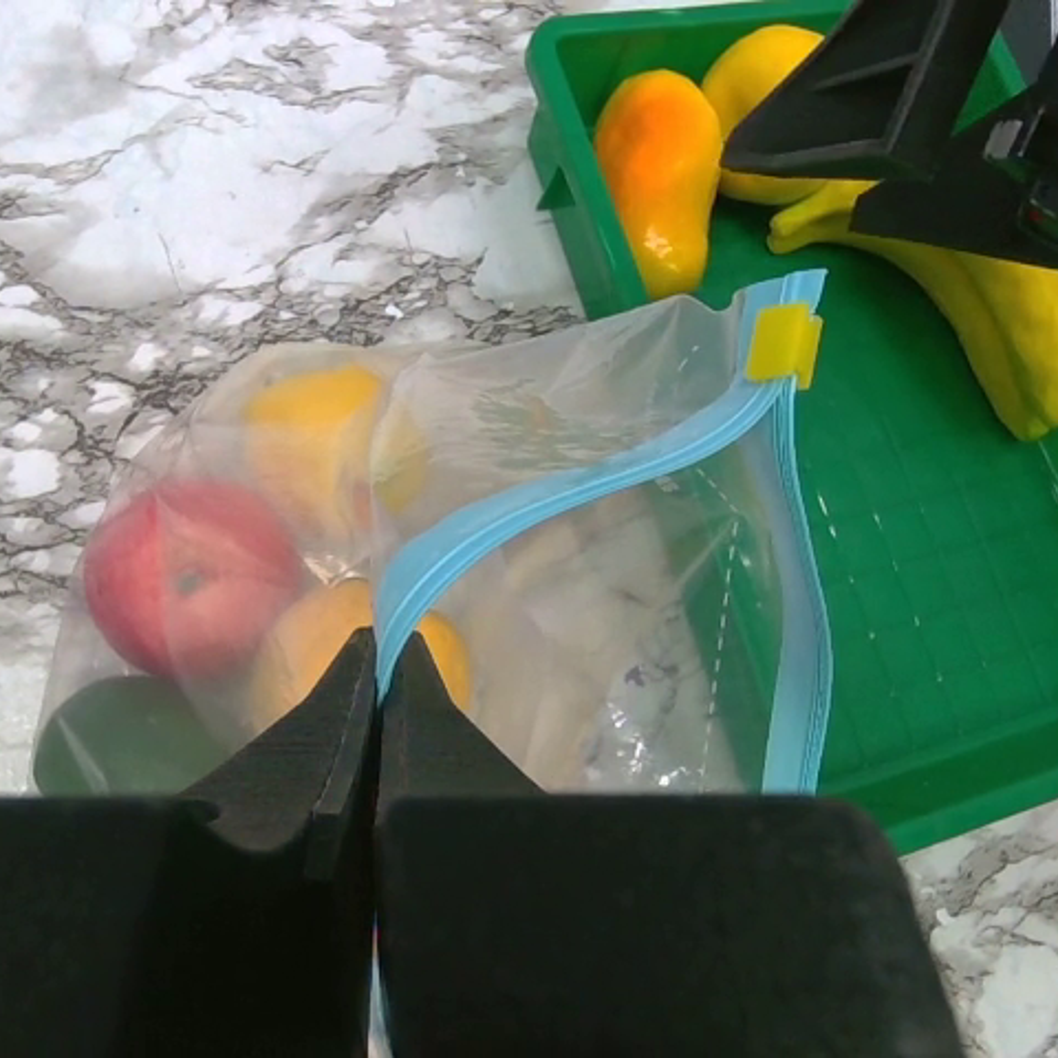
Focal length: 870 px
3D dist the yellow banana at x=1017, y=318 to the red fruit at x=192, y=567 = 376 mm
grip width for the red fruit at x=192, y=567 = 70 mm
